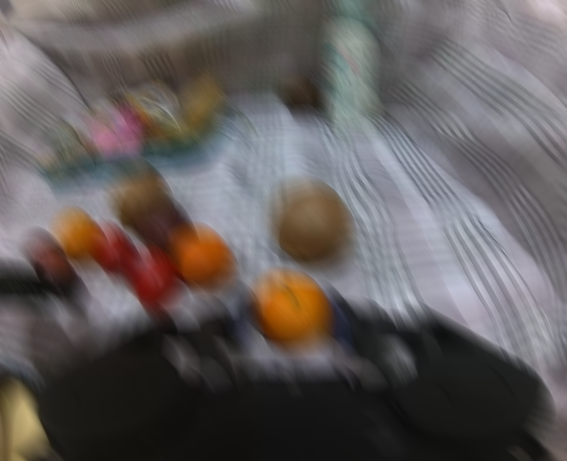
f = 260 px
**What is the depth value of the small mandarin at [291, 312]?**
12.0 cm

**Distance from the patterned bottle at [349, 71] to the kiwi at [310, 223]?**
26.1 cm

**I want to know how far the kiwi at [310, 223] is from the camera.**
16.7 cm

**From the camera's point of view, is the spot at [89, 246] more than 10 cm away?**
Yes

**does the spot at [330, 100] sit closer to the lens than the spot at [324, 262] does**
No

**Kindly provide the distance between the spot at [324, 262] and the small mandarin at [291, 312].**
7.4 cm

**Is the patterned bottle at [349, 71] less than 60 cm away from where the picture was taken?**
Yes

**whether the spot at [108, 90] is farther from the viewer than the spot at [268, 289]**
Yes

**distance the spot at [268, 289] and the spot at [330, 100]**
30.9 cm

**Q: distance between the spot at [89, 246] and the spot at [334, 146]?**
28.5 cm

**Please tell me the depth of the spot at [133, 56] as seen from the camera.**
30.7 cm

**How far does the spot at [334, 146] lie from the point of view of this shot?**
30.9 cm

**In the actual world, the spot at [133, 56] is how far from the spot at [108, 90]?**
11.7 cm

